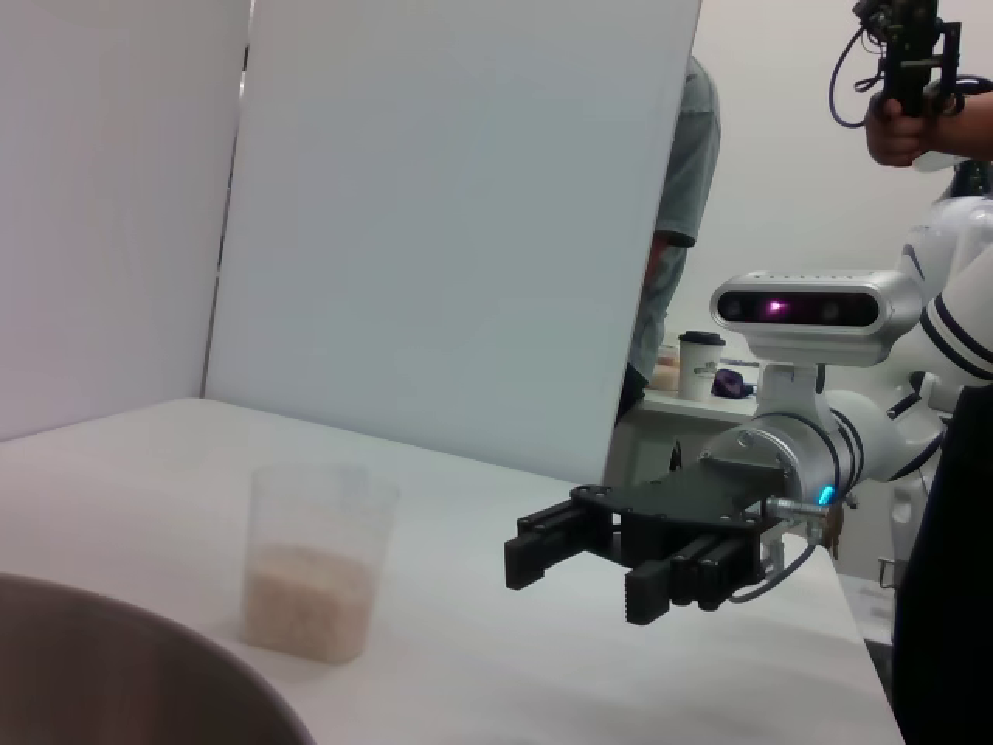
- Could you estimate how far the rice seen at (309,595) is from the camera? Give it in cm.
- ~42.7 cm
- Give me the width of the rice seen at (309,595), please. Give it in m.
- ~0.058 m
